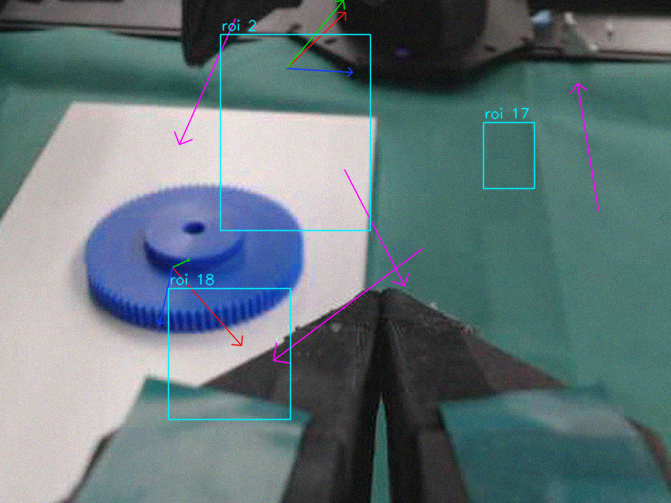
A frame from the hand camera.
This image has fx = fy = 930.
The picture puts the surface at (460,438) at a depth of 0.09 metres.
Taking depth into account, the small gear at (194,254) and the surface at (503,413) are 0.41 metres apart.
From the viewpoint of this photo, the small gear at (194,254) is 0.49 metres away.
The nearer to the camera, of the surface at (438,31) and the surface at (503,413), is the surface at (503,413).
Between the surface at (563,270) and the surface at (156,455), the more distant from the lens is the surface at (563,270).
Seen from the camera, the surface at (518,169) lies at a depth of 0.61 metres.
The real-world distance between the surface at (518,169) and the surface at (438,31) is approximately 0.16 metres.
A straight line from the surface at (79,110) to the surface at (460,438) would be 0.62 metres long.
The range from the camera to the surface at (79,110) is 0.66 metres.
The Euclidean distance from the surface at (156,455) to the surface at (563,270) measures 0.46 metres.
